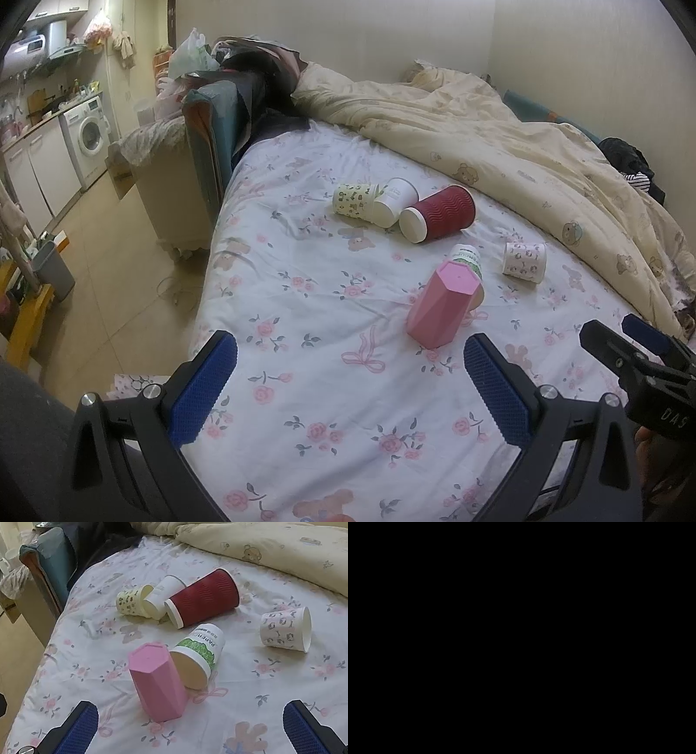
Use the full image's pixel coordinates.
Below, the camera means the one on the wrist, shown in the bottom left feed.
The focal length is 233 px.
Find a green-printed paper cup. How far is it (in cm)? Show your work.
Pixel: (200, 655)
Edges: (186, 637), (212, 669)
Size in the image = √((212 - 186)² + (669 - 637)²) = 41 px
Physical size ≈ 5.8 cm
Distance = focal length × physical size / size in the image = 233 × 5.8 / 41 = 33.0 cm
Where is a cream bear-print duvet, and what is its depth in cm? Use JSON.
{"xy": [332, 538], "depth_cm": 46.4}
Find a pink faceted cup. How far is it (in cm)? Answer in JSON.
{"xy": [158, 685], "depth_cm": 25.9}
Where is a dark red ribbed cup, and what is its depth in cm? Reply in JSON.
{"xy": [204, 602], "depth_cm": 41.4}
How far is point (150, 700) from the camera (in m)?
0.276
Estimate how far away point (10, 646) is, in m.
1.476
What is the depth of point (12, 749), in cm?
25.1
